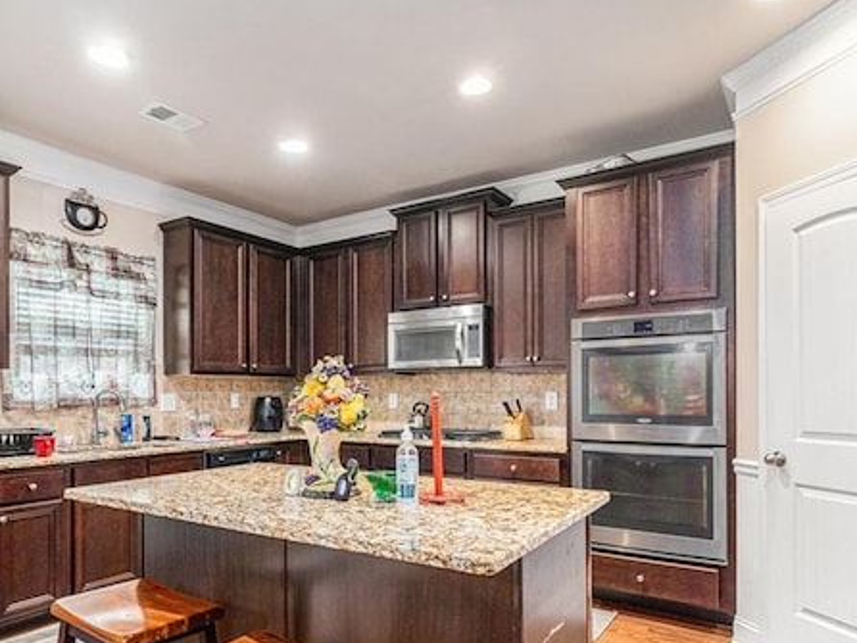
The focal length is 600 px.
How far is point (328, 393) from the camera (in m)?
2.051
